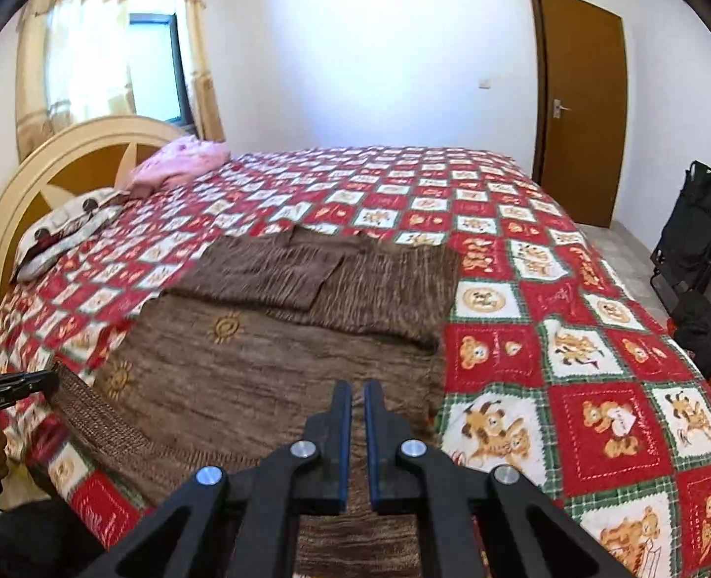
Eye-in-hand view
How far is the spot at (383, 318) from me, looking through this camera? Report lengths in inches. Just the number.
11.0
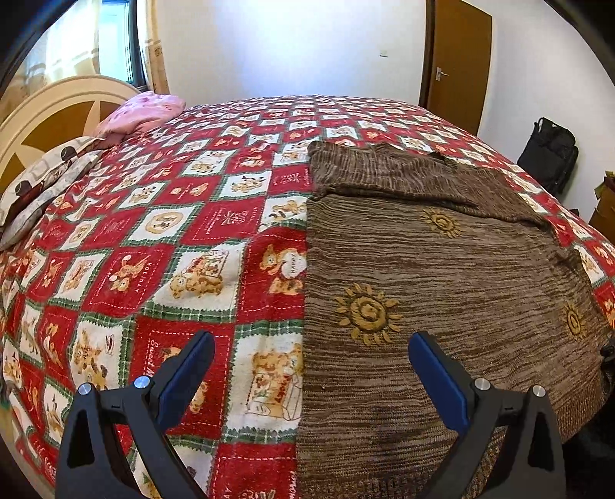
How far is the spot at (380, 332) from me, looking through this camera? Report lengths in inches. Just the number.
6.4
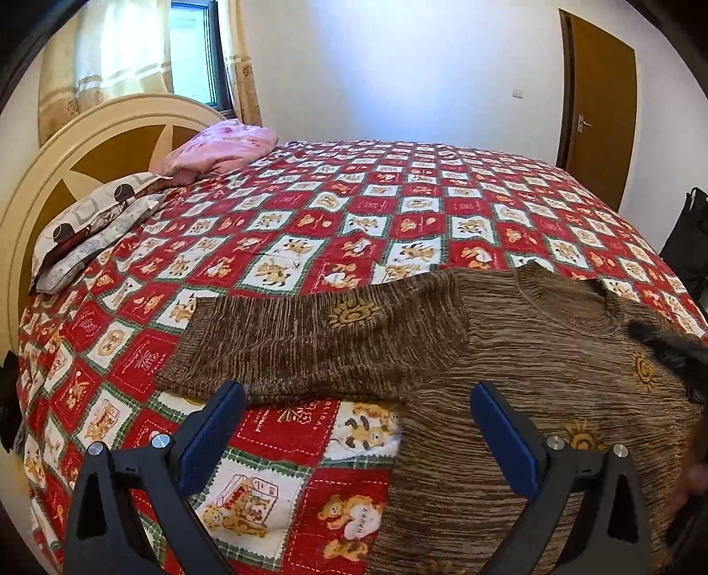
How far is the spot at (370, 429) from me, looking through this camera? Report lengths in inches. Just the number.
7.3
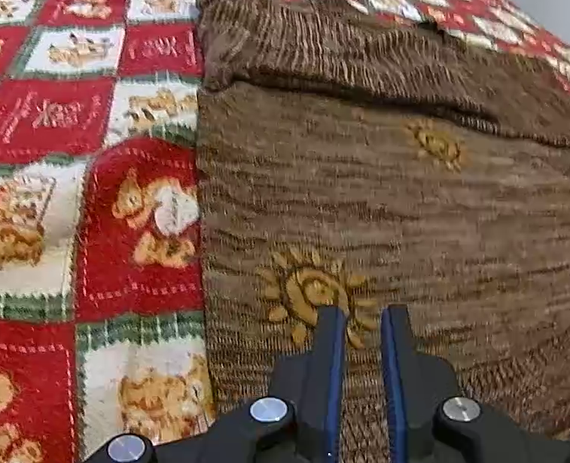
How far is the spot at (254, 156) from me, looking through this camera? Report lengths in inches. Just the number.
9.4
